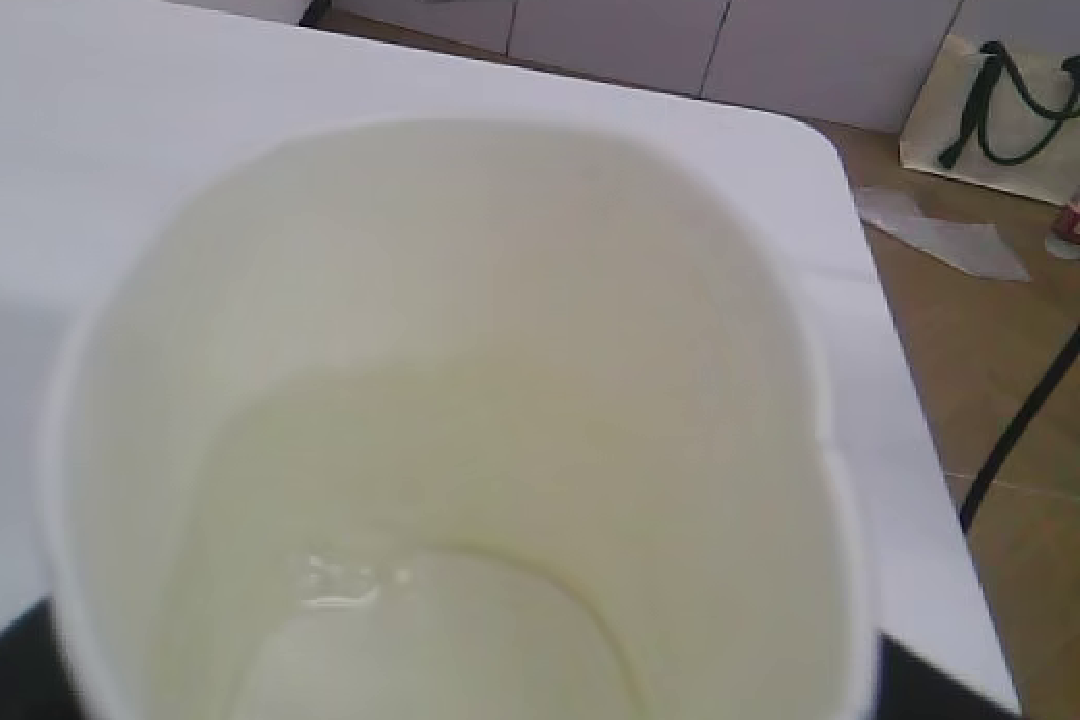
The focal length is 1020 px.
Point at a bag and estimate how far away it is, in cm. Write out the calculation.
Pixel: (993, 115)
Opposite edges: (984, 182), (1016, 53)
Size in the image = √((1016 - 984)² + (182 - 53)²) = 133 px
True size ≈ 24.7 cm
Distance from the camera = focal length × true size / size in the image = 1020 × 24.7 / 133 = 189.4 cm
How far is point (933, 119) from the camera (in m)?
2.02
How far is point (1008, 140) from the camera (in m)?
2.00
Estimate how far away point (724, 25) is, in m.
2.02
